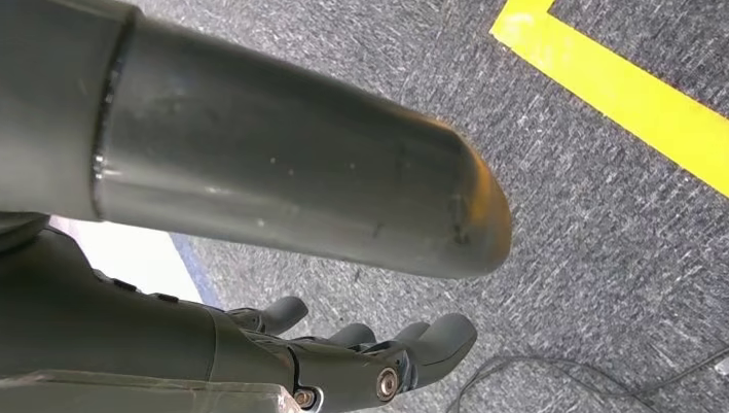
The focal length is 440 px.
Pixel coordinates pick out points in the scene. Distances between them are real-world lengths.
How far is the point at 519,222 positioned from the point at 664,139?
22.3 cm

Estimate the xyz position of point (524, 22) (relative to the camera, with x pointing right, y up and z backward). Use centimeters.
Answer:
(24.1, 27.7, -67.6)

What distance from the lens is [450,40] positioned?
771 millimetres

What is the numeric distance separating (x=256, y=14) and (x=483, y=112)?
75.4cm

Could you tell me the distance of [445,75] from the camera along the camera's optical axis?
78.3cm

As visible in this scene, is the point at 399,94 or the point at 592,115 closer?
the point at 592,115

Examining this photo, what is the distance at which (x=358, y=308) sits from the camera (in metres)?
0.992

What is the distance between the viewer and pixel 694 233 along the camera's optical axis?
549 mm

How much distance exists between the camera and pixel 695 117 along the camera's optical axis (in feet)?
1.771

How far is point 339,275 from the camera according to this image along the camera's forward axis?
40.49 inches

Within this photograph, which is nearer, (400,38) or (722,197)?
(722,197)

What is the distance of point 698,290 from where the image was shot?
551 mm

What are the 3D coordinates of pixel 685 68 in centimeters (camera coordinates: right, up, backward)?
(38.6, 16.6, -54.3)

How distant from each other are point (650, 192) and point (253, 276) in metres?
1.042

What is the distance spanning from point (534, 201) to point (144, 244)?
60.13 inches

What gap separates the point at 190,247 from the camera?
1.615 meters

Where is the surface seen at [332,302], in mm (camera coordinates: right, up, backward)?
(-77, -229, -1054)

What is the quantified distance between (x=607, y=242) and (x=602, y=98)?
7.76 inches

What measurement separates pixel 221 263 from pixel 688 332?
1.249 meters

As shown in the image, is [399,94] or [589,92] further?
[399,94]

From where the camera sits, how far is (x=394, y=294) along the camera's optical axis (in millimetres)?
909
